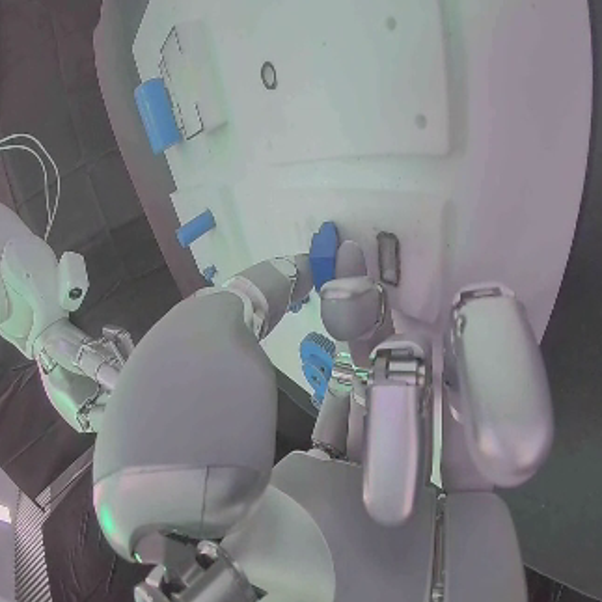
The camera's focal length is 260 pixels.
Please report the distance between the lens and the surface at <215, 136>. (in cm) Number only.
18.9
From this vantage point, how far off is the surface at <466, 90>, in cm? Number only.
6.5
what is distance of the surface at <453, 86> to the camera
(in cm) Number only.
6.7
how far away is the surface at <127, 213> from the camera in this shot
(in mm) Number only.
865
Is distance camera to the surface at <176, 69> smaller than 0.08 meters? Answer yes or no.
no
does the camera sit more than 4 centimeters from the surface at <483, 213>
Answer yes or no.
yes
